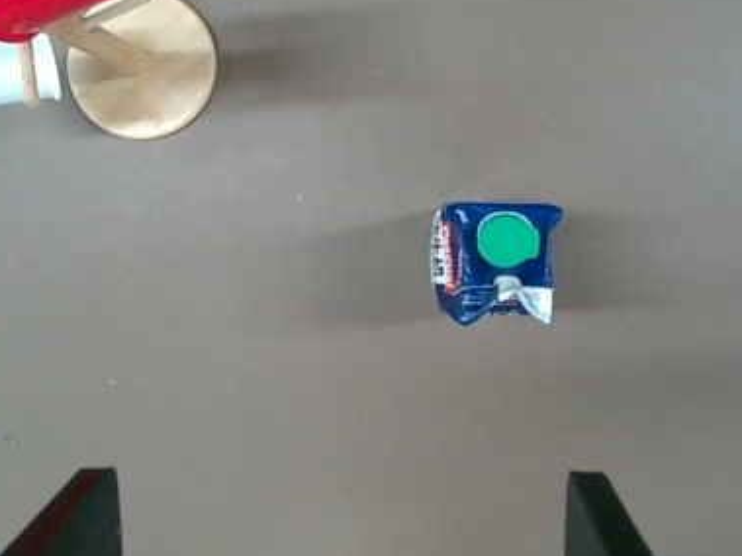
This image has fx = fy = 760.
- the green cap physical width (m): 0.04
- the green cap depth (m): 0.44
